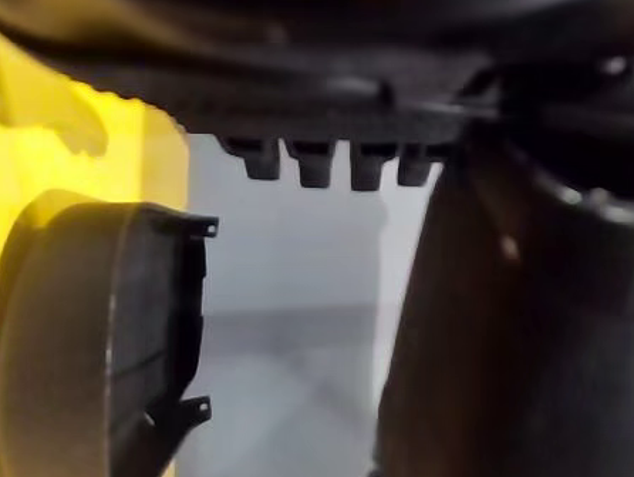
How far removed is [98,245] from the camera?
173 millimetres

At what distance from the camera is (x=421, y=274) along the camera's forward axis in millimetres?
73

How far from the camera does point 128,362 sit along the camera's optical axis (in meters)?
0.227

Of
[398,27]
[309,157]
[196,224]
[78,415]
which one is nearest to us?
[398,27]

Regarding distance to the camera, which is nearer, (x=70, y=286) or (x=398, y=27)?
(x=398, y=27)

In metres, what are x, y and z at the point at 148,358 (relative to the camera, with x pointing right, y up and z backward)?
(-0.094, -0.067, -0.248)

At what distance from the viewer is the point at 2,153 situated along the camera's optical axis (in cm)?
16.6

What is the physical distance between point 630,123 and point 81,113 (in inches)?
9.89

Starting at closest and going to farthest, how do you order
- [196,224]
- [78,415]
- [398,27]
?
[398,27]
[78,415]
[196,224]

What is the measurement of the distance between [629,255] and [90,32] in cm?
6.4

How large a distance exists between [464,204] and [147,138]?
13.34 inches

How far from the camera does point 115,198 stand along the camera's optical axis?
280mm

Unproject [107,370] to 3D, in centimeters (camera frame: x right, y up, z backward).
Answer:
(-7.3, -4.6, -15.6)

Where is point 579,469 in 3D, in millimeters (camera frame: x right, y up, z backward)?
(31, -28, -50)

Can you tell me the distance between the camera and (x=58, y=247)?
0.172 meters

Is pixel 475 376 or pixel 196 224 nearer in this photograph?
pixel 475 376

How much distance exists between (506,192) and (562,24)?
0.76 inches

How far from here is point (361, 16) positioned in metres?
0.044

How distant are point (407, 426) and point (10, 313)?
0.151 metres

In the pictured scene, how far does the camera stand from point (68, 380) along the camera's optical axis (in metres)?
0.153

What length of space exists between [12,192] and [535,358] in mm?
191

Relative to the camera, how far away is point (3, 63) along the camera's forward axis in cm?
16.9

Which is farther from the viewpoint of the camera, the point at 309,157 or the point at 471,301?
the point at 309,157
